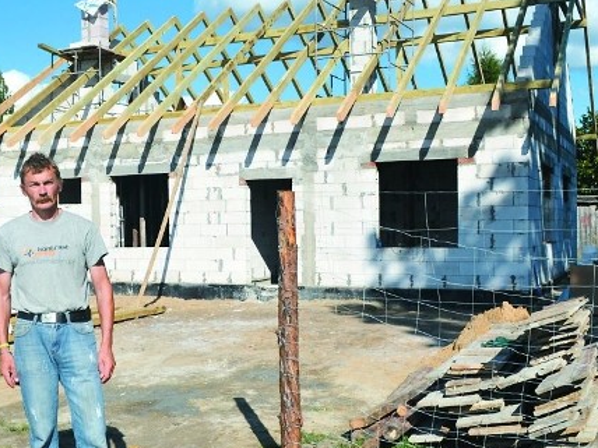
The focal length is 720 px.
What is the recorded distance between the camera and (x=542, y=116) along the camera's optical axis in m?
13.4

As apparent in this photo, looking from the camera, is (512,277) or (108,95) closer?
(512,277)

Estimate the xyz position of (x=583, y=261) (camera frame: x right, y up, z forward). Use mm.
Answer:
(6686, -887, 16771)

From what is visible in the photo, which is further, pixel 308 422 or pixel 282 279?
pixel 308 422

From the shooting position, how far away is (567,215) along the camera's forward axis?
16919mm

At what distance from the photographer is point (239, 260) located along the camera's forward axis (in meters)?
14.4

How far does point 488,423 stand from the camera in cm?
512

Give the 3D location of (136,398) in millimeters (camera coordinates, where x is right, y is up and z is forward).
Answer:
(-1611, -1731, 7138)

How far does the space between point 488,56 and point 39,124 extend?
20.7 metres

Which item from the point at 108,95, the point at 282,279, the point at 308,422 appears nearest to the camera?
the point at 282,279

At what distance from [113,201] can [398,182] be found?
22.7 ft

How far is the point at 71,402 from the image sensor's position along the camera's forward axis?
3.81m

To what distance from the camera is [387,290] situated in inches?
519

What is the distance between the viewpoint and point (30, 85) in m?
17.6

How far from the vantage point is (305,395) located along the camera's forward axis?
6949 millimetres

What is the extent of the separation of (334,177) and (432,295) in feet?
9.28

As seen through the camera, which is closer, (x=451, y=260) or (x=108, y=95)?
(x=451, y=260)

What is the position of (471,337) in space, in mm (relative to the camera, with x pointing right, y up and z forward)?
(1937, -1270, 8015)

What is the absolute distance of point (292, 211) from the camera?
4823 millimetres

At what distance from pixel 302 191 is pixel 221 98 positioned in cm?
390

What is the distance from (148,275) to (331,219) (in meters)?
3.85

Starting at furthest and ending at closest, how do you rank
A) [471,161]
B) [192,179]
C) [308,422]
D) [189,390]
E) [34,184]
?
[192,179] > [471,161] > [189,390] > [308,422] > [34,184]

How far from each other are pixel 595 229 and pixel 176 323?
20.2 meters
